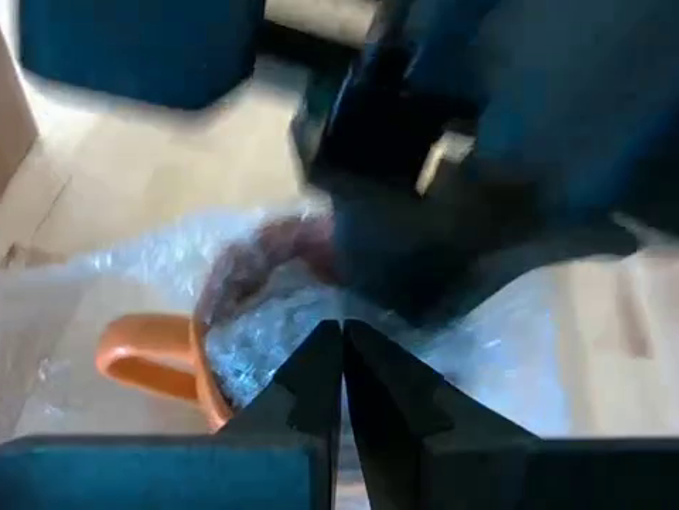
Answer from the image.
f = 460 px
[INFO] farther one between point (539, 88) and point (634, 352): point (634, 352)
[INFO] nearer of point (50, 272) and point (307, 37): point (307, 37)
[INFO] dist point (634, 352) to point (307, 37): 29.3 centimeters
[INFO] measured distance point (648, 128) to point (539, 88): 1.9 centimeters
